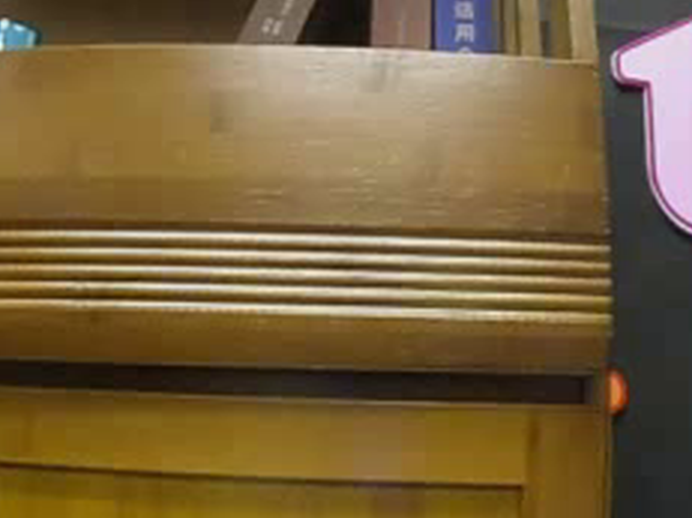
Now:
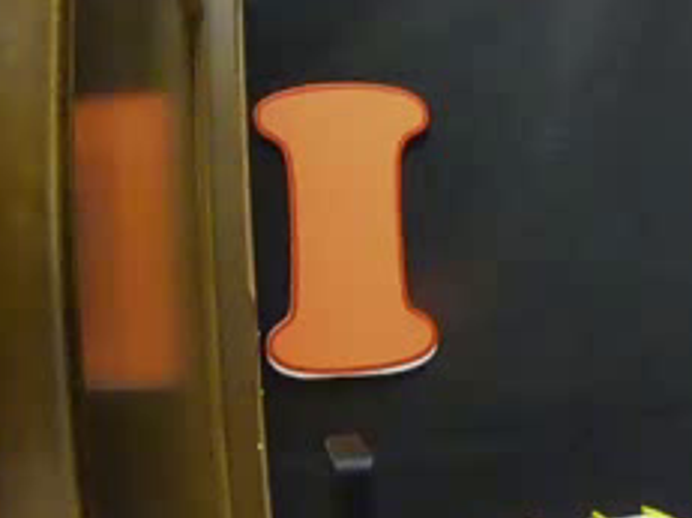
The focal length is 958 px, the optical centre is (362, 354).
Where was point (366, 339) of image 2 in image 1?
out of view
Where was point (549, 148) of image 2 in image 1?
out of view
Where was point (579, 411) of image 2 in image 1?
out of view
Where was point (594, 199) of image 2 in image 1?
out of view
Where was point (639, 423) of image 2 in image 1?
out of view
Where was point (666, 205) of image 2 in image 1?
out of view
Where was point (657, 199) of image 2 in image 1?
out of view
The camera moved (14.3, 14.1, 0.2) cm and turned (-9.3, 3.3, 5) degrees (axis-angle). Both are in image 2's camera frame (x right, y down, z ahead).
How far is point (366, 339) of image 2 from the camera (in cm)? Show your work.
Same point in image 1: out of view, so can't triangulate
Depth by eye ≈ 97.5 cm
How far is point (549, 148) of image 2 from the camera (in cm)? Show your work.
Same point in image 1: out of view, so can't triangulate
Depth by eye ≈ 99.1 cm
